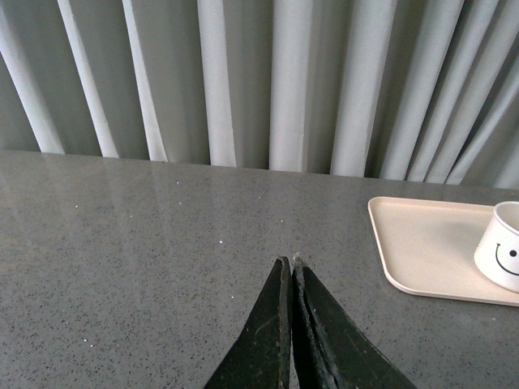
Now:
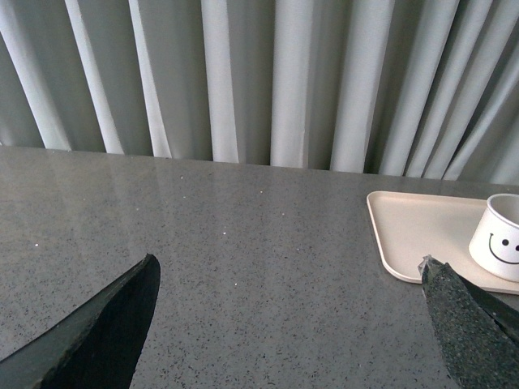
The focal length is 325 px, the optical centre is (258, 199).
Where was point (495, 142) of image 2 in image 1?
[500, 145]
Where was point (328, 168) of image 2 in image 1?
[328, 171]
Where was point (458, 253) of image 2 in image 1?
[463, 262]
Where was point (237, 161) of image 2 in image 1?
[234, 165]
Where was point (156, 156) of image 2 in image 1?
[151, 159]
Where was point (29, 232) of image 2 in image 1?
[18, 241]
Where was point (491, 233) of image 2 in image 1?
[497, 243]
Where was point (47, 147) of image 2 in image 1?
[41, 149]
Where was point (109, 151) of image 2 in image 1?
[103, 154]
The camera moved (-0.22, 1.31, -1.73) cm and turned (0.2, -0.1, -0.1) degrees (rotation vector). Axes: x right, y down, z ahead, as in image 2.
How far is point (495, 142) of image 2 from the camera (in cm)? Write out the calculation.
Same point in image 1: (500, 145)
Lens distortion: small
With the camera's turn undone = (500, 145) rotated by (-0.2, 0.1, 0.1) degrees = (501, 147)
Shift in x = 501 − 495 = 6 px, too small to triangulate
Depth ≈ 64.4 cm
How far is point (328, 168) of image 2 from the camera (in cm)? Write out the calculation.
Same point in image 1: (328, 171)
Lens distortion: small
With the camera's turn undone = (328, 171) rotated by (-0.2, 0.1, 0.1) degrees = (329, 172)
Shift in y = 172 − 168 = 4 px, too small to triangulate
Depth ≈ 74.0 cm
